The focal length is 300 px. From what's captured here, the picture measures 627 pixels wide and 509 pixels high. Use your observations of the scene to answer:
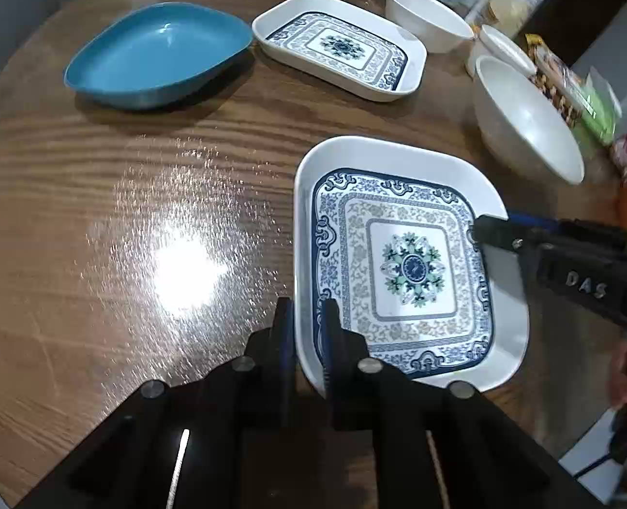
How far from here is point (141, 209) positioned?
142 millimetres

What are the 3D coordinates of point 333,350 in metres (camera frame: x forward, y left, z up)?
(0.092, -0.006, -0.031)

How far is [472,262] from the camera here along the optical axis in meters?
0.18

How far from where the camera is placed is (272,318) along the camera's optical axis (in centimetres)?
14.2

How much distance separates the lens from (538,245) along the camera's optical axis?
11.0 centimetres

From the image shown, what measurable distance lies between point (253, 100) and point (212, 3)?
0.18 metres

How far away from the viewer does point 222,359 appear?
0.13 meters

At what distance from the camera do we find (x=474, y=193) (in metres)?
0.19

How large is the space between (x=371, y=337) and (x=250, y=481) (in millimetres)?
98

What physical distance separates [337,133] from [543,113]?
0.24m

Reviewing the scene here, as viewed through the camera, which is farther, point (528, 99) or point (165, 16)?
point (528, 99)

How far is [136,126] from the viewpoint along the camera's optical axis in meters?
0.16

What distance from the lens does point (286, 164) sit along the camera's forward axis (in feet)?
0.56

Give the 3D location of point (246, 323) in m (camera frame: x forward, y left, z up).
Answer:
(0.138, 0.032, -0.033)

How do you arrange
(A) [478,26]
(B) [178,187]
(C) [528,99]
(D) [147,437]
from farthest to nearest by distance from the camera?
(A) [478,26] > (C) [528,99] > (B) [178,187] > (D) [147,437]

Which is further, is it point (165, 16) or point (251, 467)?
point (165, 16)

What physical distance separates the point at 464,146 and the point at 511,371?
18.3cm

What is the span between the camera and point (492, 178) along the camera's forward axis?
0.714 ft

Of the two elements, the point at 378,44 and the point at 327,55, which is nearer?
the point at 327,55

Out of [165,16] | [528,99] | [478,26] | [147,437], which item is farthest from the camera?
[478,26]

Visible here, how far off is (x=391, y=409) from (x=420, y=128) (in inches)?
8.49

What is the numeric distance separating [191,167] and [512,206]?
0.825ft

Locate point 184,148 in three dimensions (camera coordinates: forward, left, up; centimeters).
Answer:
(15.9, 7.8, 6.3)
